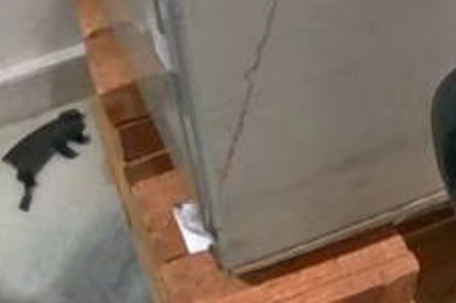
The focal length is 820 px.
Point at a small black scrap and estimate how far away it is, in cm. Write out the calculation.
Location: (57, 136)
Edge pixels: (18, 179), (80, 112)
Apparent span = sqrt((80 - 18)^2 + (179 - 112)^2) = 91 px
Physical span ≈ 12.0 cm
Distance = focal length * physical span / apparent span = 820 * 12.0 / 91 = 108.1 cm
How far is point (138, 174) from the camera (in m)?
0.968
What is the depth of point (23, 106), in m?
1.110
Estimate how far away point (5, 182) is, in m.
1.045
